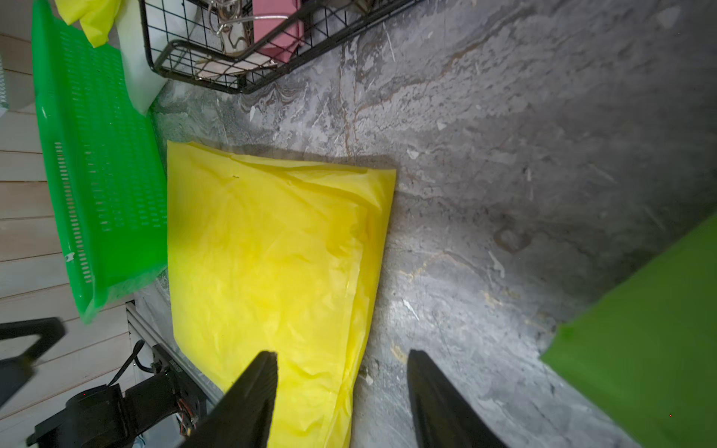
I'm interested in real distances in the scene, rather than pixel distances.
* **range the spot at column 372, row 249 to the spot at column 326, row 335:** 68mm
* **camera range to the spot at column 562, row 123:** 103mm
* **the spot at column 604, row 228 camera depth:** 99mm
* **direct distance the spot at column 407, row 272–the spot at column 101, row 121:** 382mm
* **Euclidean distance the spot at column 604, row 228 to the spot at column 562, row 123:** 42mm
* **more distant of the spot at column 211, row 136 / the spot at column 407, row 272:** the spot at column 211, row 136
